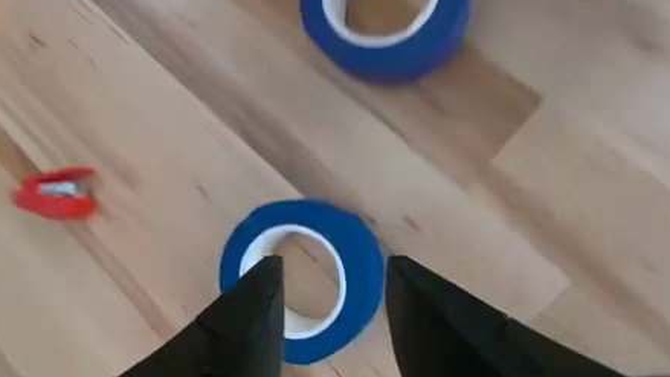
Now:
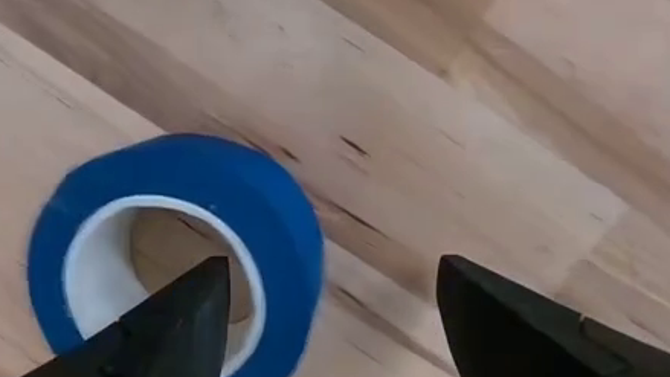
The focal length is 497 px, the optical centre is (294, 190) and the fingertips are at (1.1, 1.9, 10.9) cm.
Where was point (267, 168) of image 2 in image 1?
[359, 224]
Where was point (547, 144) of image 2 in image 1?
[524, 237]
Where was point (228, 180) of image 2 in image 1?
[337, 226]
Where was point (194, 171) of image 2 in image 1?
[322, 219]
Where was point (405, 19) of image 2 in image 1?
[446, 156]
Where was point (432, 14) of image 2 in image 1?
[462, 155]
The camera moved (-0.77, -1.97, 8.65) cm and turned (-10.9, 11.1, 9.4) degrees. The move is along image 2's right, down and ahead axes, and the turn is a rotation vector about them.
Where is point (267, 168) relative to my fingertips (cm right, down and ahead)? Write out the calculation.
Same point in image 1: (359, 224)
Lens distortion: small
With the camera's turn undone = (359, 224) rotated by (10.9, -11.1, -9.4) degrees = (259, 126)
Shift in y = 126 - 168 = -42 px
Pixels from centre = 126 - 190 = -64 px
Depth = (focal length * move down - pixels from centre * move ahead) / shift = (497 * (-1.97) - (-64) * 8.65) / (-42) = (-979.09 - (-553.6)) / (-42) = -425.49 / (-42) = 10.1 cm
Right of the camera = (x - centre x) * depth / focal length = (267 - 294) * 10.1 / 497 = -0.5 cm
Down from the camera = (y - centre y) * depth / focal length = (168 - 190) * 10.1 / 497 = -0.4 cm
From the fingertips = (right, down, depth) - fingertips = (-0.5, -0.4, 10.1) - (1.1, 1.9, 10.9) = (-1.6, -2.3, -0.8) cm
Would the fingertips close on that exact spot? no
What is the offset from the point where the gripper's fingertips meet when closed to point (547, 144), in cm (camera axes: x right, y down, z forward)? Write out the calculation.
Same point in image 1: (524, 237)
Lens distortion: small
With the camera's turn undone = (524, 237) rotated by (10.9, -11.1, -9.4) degrees = (413, 114)
Shift in x = 413 - 547 = -134 px
Pixels from centre = 413 - 294 = 119 px
Depth = (focal length * move right - pixels from centre * move ahead) / shift = (497 * (-0.77) - 119 * 8.65) / (-134) = (-382.69 - 1029.35) / (-134) = -1412.04 / (-134) = 10.5 cm
Right of the camera = (x - centre x) * depth / focal length = (547 - 294) * 10.5 / 497 = 5.3 cm
Down from the camera = (y - centre y) * depth / focal length = (144 - 190) * 10.5 / 497 = -1.0 cm
From the fingertips = (right, down, depth) - fingertips = (5.3, -1.0, 10.5) - (1.1, 1.9, 10.9) = (4.2, -2.9, -0.4) cm
Would the fingertips close on that exact spot? no
